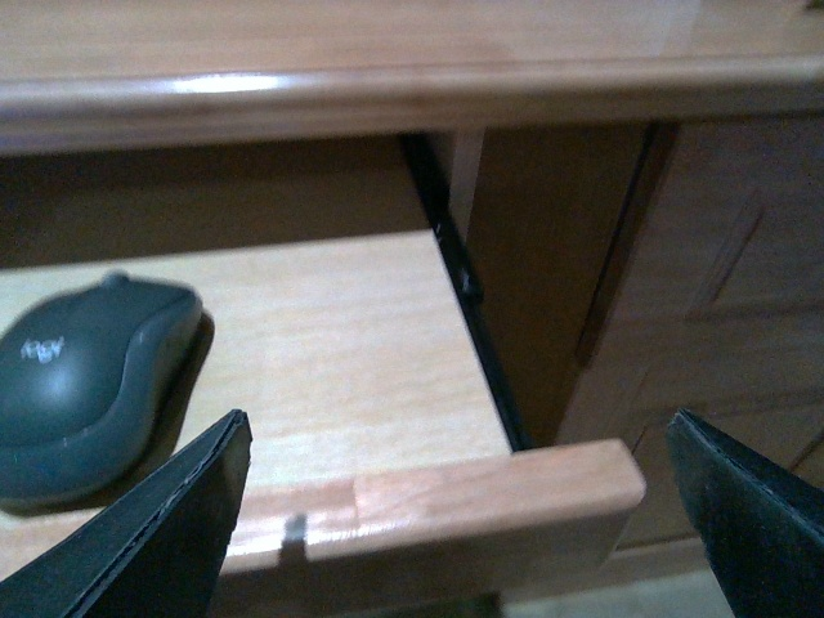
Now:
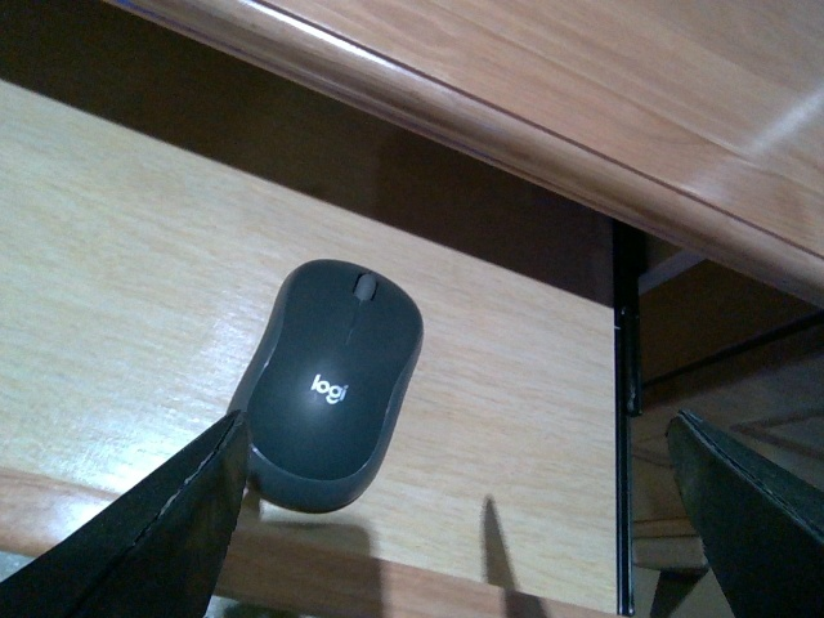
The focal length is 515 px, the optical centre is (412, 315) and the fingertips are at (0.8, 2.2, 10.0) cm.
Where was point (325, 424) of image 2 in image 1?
[36, 382]
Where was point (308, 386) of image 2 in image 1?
[18, 358]
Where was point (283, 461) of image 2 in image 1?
out of view
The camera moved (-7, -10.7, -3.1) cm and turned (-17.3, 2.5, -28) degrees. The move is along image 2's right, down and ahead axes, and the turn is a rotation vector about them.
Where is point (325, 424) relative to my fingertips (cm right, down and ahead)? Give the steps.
Same point in image 1: (36, 382)
Lens distortion: small
With the camera's turn undone = (36, 382) rotated by (17.3, -2.5, 28) degrees = (29, 20)
Shift in y = 20 - 424 = -404 px
Pixels from centre = 20 - 315 = -295 px
Depth = (focal length · move down - pixels from centre · move ahead) / shift = (515 · (-10.7) - (-295) · (-3.1)) / (-404) = (-5510.5 - 914.5) / (-404) = -6425 / (-404) = 15.9 cm
Right of the camera = (x - centre x) · depth / focal length = (325 - 412) · 15.9 / 515 = -2.7 cm
Down from the camera = (y - centre y) · depth / focal length = (424 - 315) · 15.9 / 515 = 3.4 cm
From the fingertips = (right, down, depth) - fingertips = (-2.7, 3.4, 15.9) - (0.8, 2.2, 10.0) = (-3.5, 1.2, 5.9) cm
Would closing now pinch that exact spot? no
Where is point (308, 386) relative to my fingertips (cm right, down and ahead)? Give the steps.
Same point in image 1: (18, 358)
Lens distortion: small
With the camera's turn undone = (18, 358) rotated by (17.3, -2.5, 28) degrees = (17, -17)
Shift in y = -17 - 386 = -403 px
Pixels from centre = -17 - 315 = -332 px
Depth = (focal length · move down - pixels from centre · move ahead) / shift = (515 · (-10.7) - (-332) · (-3.1)) / (-403) = (-5510.5 - 1029.2) / (-403) = -6539.7 / (-403) = 16.2 cm
Right of the camera = (x - centre x) · depth / focal length = (308 - 412) · 16.2 / 515 = -3.3 cm
Down from the camera = (y - centre y) · depth / focal length = (386 - 315) · 16.2 / 515 = 2.2 cm
From the fingertips = (right, down, depth) - fingertips = (-3.3, 2.2, 16.2) - (0.8, 2.2, 10.0) = (-4.1, 0.0, 6.2) cm
Would closing now pinch that exact spot? no
